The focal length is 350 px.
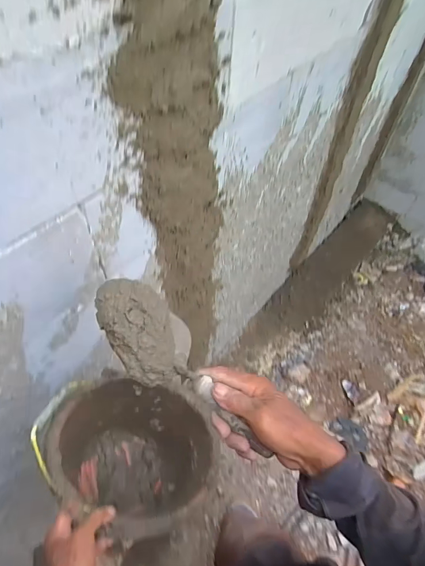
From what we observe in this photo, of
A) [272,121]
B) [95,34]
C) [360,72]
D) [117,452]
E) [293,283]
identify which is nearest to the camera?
[95,34]

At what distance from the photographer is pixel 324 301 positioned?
1901 millimetres

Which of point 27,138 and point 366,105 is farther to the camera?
point 366,105

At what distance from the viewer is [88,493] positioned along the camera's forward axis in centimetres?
68.5

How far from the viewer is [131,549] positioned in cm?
125.4

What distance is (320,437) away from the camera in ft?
1.24

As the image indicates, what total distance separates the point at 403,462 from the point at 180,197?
145.4 centimetres

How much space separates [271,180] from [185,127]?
50.5cm

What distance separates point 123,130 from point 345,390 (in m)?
1.52

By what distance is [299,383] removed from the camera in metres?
1.65

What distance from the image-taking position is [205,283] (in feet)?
3.44

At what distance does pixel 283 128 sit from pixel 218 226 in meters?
0.32

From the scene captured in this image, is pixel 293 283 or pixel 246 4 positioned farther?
pixel 293 283

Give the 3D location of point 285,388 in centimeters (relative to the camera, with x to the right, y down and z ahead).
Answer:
(34.1, 49.4, 162.5)

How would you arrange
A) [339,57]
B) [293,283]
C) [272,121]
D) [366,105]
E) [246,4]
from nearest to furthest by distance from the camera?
1. [246,4]
2. [272,121]
3. [339,57]
4. [366,105]
5. [293,283]

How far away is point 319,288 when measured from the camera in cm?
193.8

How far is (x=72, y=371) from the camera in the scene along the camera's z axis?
76.7 cm

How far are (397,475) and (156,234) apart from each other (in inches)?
55.49

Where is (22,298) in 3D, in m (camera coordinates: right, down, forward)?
(-0.300, 0.024, 0.547)

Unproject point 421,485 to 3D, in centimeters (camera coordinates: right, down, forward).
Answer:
(84.2, 81.6, 139.5)

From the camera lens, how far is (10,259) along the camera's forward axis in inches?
19.32

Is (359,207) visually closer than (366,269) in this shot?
No

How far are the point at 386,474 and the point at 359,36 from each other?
1546 millimetres
